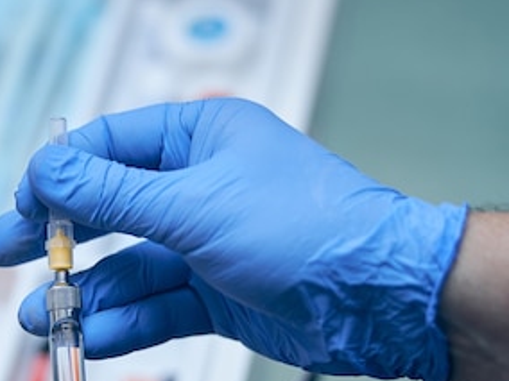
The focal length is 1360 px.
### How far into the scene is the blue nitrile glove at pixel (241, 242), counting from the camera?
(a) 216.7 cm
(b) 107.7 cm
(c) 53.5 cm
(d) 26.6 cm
c

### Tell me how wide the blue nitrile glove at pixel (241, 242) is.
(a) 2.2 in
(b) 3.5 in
b

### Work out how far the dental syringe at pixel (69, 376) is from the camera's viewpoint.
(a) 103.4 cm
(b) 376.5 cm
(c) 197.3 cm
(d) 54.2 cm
d

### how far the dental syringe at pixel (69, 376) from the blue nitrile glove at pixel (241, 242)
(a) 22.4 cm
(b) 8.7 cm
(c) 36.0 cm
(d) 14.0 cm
b

